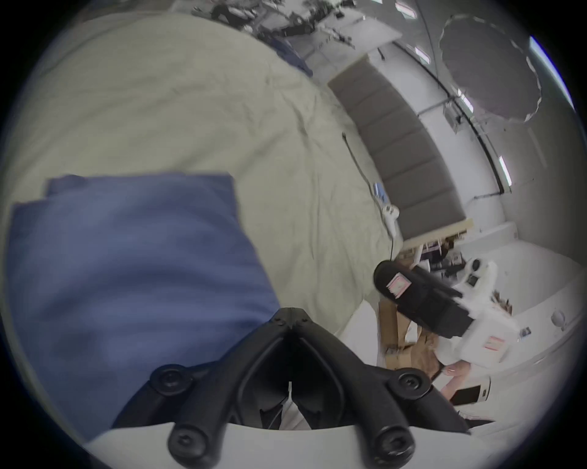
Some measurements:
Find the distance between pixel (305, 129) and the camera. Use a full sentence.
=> From where the picture was taken, pixel (305, 129) is about 350 millimeters away.
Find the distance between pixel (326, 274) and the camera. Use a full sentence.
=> From where the picture was taken, pixel (326, 274) is about 250 millimeters away.
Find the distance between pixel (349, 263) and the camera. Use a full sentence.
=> From where the picture was taken, pixel (349, 263) is about 304 millimeters away.
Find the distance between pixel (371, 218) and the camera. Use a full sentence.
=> From where the picture was taken, pixel (371, 218) is about 468 millimeters away.
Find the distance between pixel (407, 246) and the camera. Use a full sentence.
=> From where the picture was taken, pixel (407, 246) is about 743 millimeters away.
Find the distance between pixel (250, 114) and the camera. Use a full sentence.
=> From where the picture was taken, pixel (250, 114) is about 233 millimeters away.
